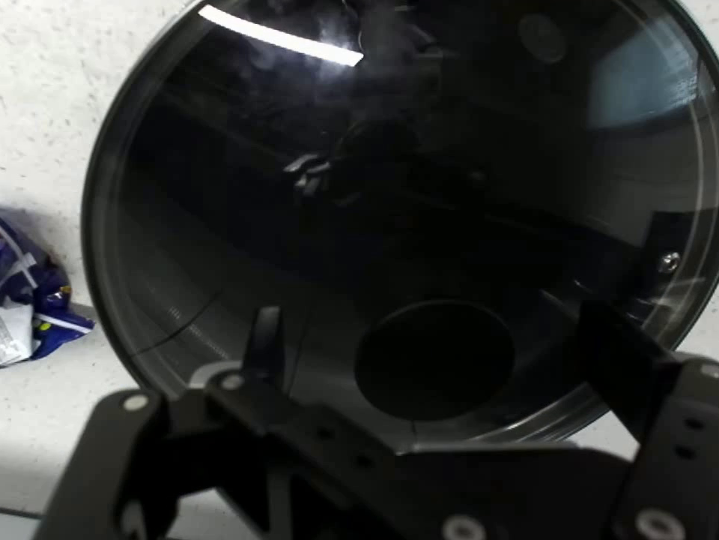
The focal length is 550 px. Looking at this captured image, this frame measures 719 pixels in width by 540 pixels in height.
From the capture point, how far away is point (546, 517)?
3.21 inches

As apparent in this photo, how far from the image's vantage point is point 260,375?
118 mm

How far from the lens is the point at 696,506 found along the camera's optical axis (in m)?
0.075

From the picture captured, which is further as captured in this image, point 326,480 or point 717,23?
point 717,23

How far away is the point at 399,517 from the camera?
0.072m

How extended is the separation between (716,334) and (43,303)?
40.9cm

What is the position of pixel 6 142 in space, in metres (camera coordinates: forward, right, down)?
(0.256, -0.172, -0.062)

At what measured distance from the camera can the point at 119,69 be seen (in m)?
0.243

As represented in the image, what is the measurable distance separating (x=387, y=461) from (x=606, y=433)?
376 mm

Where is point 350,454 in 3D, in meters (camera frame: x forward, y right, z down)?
(0.085, -0.002, 0.028)

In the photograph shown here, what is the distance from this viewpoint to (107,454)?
8.9 cm

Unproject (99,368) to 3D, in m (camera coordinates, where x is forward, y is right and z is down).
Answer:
(0.338, -0.164, 0.062)

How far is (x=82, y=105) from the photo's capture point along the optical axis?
9.84 inches

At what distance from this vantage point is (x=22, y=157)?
260mm

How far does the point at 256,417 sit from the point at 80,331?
0.230 meters

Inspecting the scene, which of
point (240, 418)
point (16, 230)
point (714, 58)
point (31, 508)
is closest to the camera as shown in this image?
point (240, 418)

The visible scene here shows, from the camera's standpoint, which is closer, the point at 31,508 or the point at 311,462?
the point at 311,462

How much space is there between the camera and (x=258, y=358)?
125mm

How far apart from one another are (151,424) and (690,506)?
8.4 cm

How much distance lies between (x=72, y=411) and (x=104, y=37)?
0.800 ft

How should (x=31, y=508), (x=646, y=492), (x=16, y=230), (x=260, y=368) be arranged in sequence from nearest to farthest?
(x=646, y=492)
(x=260, y=368)
(x=16, y=230)
(x=31, y=508)

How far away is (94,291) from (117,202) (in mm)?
42
